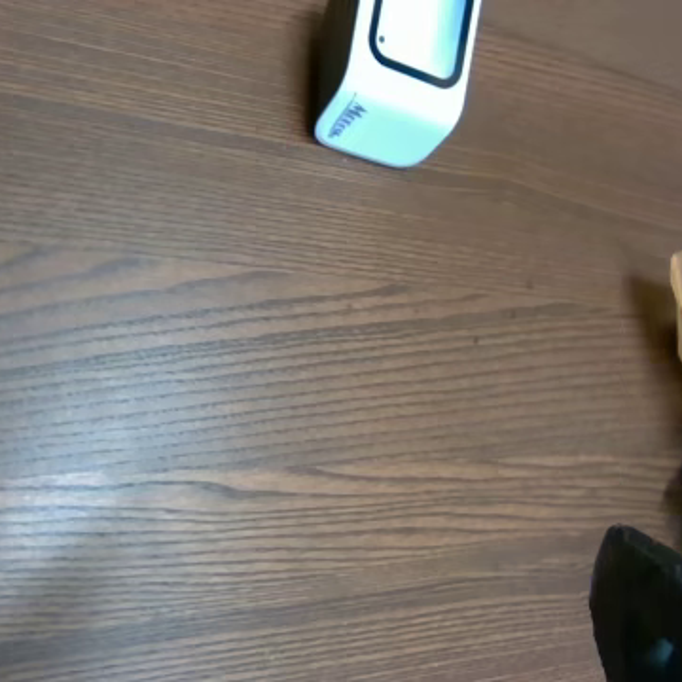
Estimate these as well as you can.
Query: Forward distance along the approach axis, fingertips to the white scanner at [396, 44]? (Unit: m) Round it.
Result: 0.35 m
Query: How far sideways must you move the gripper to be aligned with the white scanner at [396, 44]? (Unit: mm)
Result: 85 mm right
